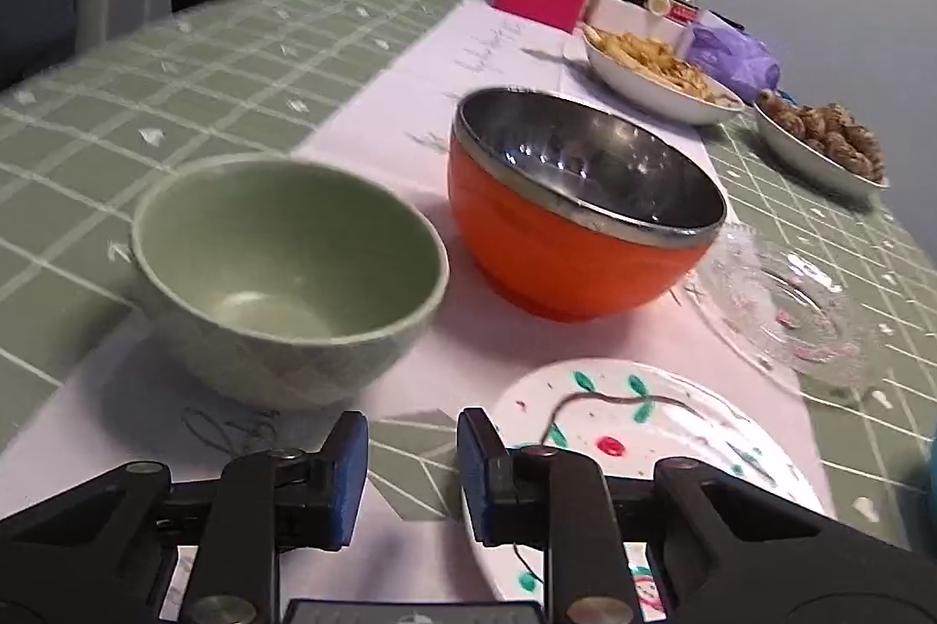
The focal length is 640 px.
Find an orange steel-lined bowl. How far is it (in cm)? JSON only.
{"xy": [577, 206], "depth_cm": 22.3}
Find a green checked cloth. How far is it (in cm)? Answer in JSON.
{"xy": [22, 178], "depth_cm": 26.6}
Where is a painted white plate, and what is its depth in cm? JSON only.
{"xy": [634, 437], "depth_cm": 22.6}
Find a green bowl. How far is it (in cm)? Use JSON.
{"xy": [286, 274], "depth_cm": 23.3}
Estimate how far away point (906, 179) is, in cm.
100.8
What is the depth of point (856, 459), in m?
0.250
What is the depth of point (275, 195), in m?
0.227
